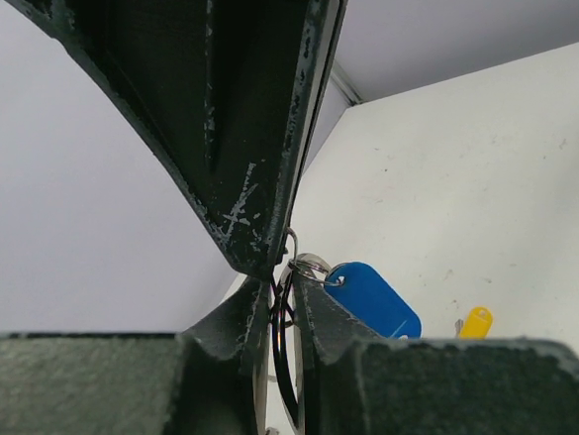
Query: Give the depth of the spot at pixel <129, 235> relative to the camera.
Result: 72.7 cm from the camera.
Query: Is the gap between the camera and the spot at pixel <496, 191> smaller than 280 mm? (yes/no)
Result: no
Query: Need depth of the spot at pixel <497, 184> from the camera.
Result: About 50.0 cm from the camera.
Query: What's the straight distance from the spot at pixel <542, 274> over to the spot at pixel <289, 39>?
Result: About 40.9 cm apart.
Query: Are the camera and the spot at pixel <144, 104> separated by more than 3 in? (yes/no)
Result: yes
